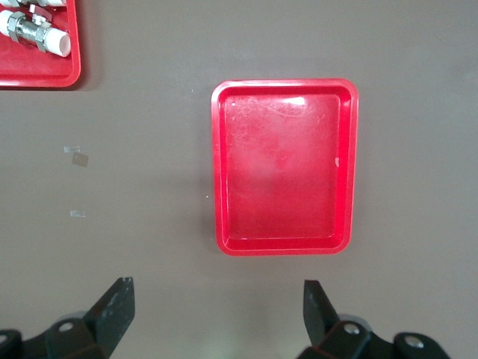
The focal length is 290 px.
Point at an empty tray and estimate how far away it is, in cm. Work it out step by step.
Location: (283, 84)
Endpoints: (284, 80), (288, 254)
Span in the image = √((288 - 284)² + (254 - 80)²) = 174 px
Actual span ≈ 32.9 cm
Distance = focal length × actual span / span in the image = 290 × 32.9 / 174 = 54.8 cm
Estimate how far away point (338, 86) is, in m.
0.511
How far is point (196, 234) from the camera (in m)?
0.592
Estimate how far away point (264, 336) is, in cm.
63.8
